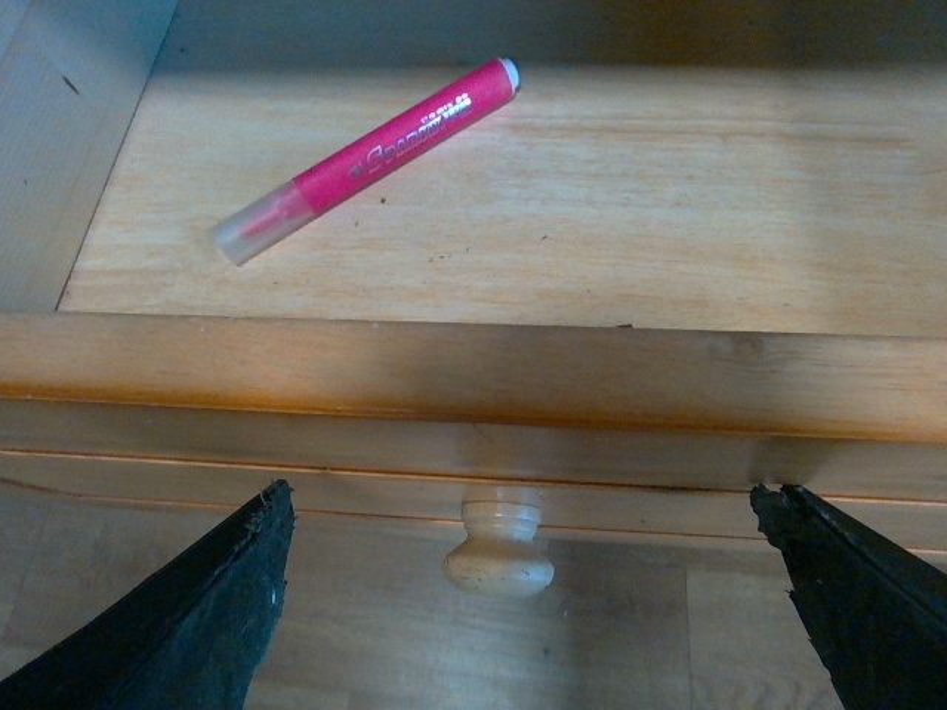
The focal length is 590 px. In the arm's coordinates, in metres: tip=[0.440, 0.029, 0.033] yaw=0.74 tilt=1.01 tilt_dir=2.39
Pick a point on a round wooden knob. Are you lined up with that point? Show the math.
Round wooden knob: pixel (499, 546)
Going straight down, the gripper lands at: (520, 494)
Offset right in the image ≈ -0.006 m
Offset up in the image ≈ -0.004 m
Image right, in the arm's axes = (cos(yaw), sin(yaw)) = (cos(0.74), sin(0.74)) = (0.738, 0.674)
Image up, in the arm's axes = (-sin(yaw), cos(yaw)) = (-0.674, 0.738)
Move = offset right × image right + offset up × image up = -0.006 × (0.738, 0.674) + (-0.004) × (-0.674, 0.738) = (-0.002, -0.007) m
Goal = tip + move = (0.440, 0.029) + (-0.002, -0.007) = (0.438, 0.022) m
Distance to move = √((-0.002)² + (-0.007)²) = 0.007 m
Lined up (within 0.02 m)? 0.007 < 0.02, so yes
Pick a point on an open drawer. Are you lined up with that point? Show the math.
Open drawer: pixel (446, 372)
Going straight down, the gripper lands at: (520, 494)
Offset right in the image ≈ -0.009 m
Offset up in the image ≈ 0.010 m
Image right, in the arm's axes = (cos(yaw), sin(yaw)) = (cos(0.74), sin(0.74)) = (0.738, 0.674)
Image up, in the arm's axes = (-sin(yaw), cos(yaw)) = (-0.674, 0.738)
Move = offset right × image right + offset up × image up = -0.009 × (0.738, 0.674) + 0.010 × (-0.674, 0.738) = (-0.013, 0.001) m
Goal = tip + move = (0.440, 0.029) + (-0.013, 0.001) = (0.427, 0.030) m
Distance to move = √((-0.013)² + 0.001²) = 0.013 m
Lined up (within 0.02 m)? 0.013 < 0.02, so yes
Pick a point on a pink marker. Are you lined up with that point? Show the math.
Pink marker: pixel (372, 156)
Going straight down, the gripper lands at: (520, 494)
Offset right in the image ≈ -0.053 m
Offset up in the image ≈ 0.139 m
Image right, in the arm's axes = (cos(yaw), sin(yaw)) = (cos(0.74), sin(0.74)) = (0.738, 0.674)
Image up, in the arm's axes = (-sin(yaw), cos(yaw)) = (-0.674, 0.738)
Move = offset right × image right + offset up × image up = -0.053 × (0.738, 0.674) + 0.139 × (-0.674, 0.738) = (-0.133, 0.067) m
Goal = tip + move = (0.440, 0.029) + (-0.133, 0.067) = (0.307, 0.096) m
Distance to move = √((-0.133)² + 0.067²) = 0.149 m
Lined up (within 0.02 m)? 0.149 ≥ 0.02, so no
